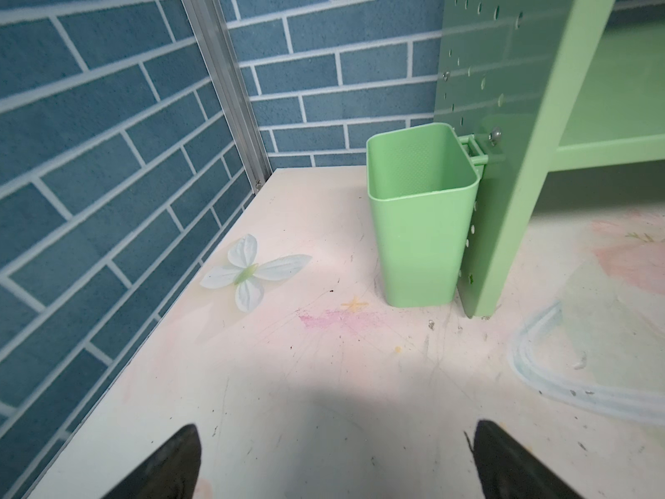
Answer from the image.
Q: Quick one: in the hand's frame, is the green plastic cup up or down from the tool line, and how far? (in centimetres)
A: 3.9 cm up.
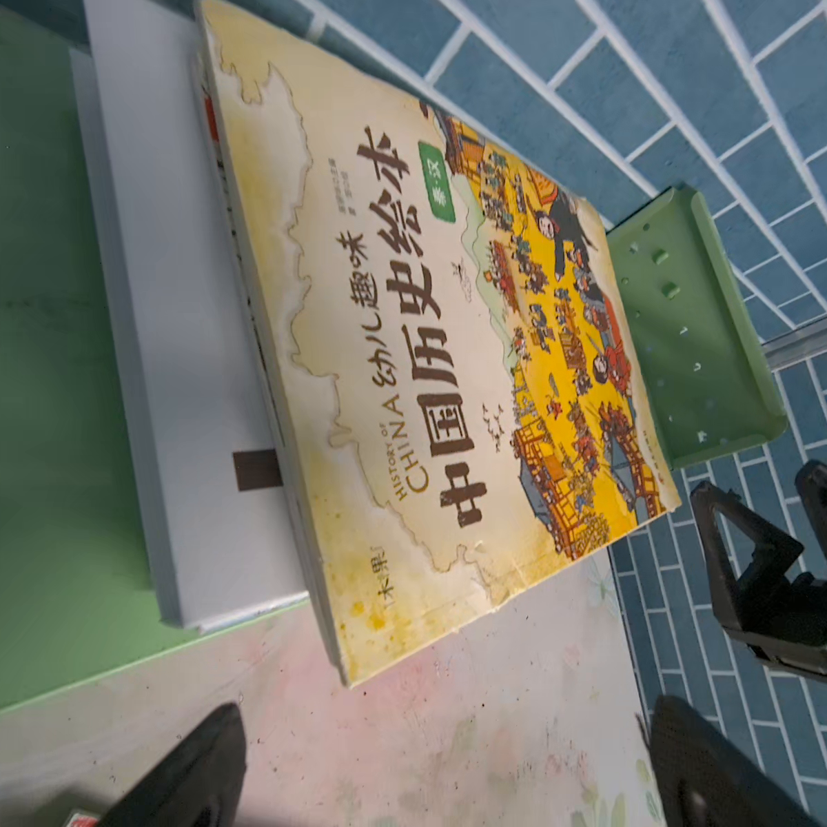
Q: Quick one: in the hand's frame, is the yellow illustrated book at pixel column 434, row 358 up or down from the tool line, and how far? (in centimetres)
A: 3.7 cm up.
